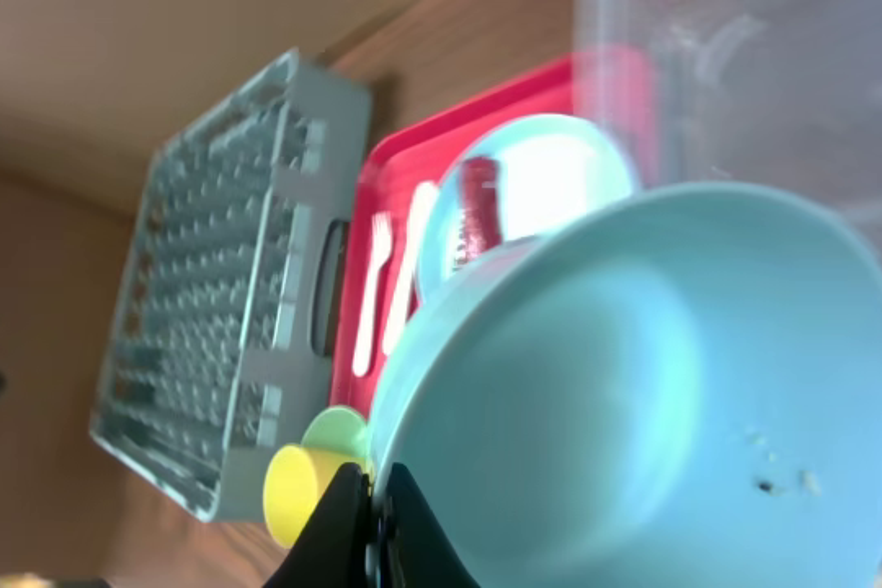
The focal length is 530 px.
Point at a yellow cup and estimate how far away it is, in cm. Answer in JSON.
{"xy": [302, 467], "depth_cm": 41.5}
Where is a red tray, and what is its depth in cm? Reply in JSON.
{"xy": [412, 157], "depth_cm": 51.7}
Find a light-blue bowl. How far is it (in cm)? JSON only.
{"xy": [636, 410], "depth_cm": 15.0}
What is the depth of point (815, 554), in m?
0.128
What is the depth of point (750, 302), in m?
0.133
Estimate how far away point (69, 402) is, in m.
0.890
